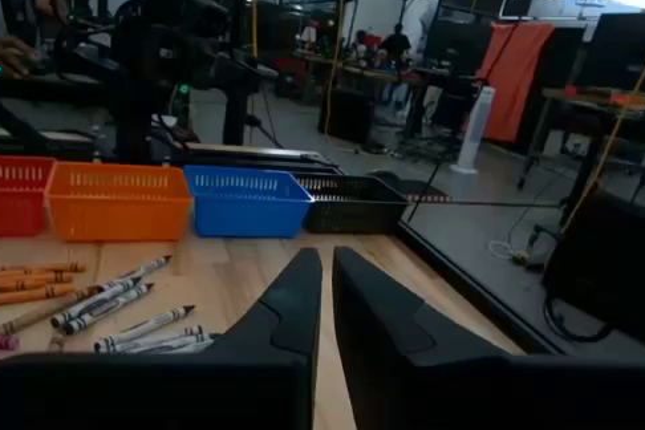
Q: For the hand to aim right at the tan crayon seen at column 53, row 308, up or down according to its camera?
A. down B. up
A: A
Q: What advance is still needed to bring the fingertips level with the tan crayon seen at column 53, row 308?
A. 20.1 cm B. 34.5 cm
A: A
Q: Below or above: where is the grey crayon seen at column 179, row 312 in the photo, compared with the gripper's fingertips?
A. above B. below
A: B
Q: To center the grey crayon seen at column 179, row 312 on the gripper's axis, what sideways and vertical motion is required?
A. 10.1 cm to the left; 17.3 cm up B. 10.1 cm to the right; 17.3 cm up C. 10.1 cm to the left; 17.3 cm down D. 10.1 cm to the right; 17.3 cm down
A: C
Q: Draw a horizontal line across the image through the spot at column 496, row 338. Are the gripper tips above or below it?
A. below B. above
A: B
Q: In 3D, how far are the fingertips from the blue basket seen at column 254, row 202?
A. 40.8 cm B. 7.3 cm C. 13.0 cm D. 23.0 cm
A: A
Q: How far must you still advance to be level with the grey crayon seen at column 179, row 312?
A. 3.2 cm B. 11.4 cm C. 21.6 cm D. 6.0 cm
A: C
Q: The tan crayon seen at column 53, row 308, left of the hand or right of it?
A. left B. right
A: A
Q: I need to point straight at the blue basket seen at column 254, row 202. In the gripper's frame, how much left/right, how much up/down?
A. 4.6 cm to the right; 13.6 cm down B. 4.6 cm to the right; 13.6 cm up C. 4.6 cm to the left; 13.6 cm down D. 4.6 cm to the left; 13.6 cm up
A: C
